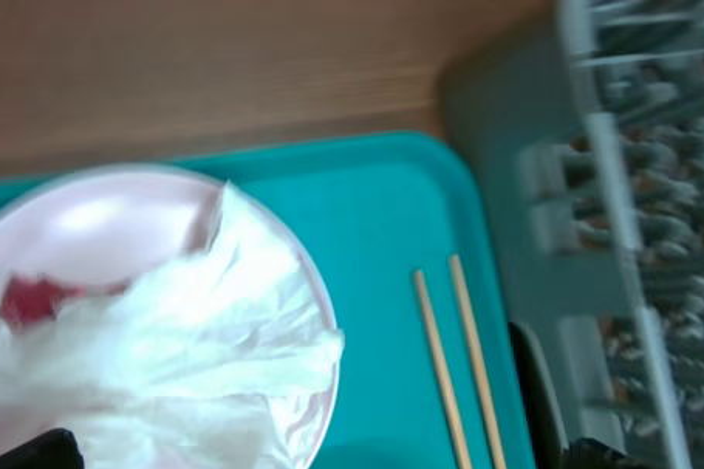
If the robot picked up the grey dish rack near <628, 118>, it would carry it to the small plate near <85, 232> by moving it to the left in the frame.
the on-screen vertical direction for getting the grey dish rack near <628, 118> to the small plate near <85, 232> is down
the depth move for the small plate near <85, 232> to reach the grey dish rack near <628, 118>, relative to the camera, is farther
